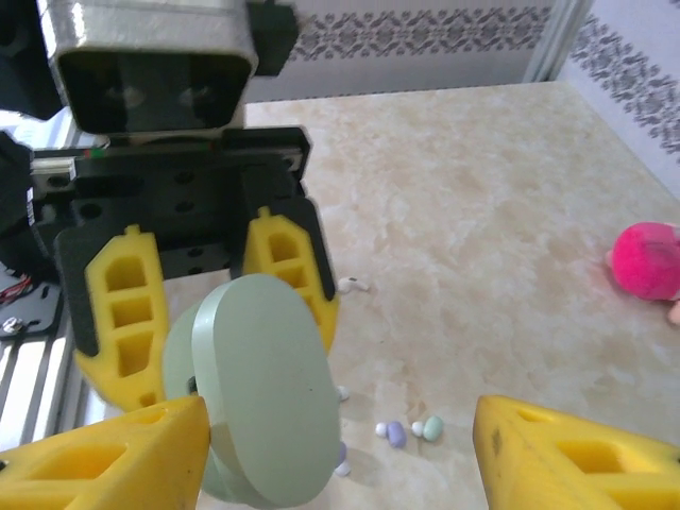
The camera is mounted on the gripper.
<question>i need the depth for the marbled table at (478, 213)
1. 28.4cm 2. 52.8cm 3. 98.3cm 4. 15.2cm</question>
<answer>2</answer>
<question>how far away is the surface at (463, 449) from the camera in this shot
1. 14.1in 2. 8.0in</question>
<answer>1</answer>
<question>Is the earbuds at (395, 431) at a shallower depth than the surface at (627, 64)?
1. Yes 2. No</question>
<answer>1</answer>
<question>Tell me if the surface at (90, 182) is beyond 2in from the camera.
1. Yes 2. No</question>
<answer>1</answer>
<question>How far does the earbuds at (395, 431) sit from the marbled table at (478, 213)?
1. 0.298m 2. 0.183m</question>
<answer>1</answer>
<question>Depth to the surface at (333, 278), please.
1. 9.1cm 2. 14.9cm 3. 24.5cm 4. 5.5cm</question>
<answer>2</answer>
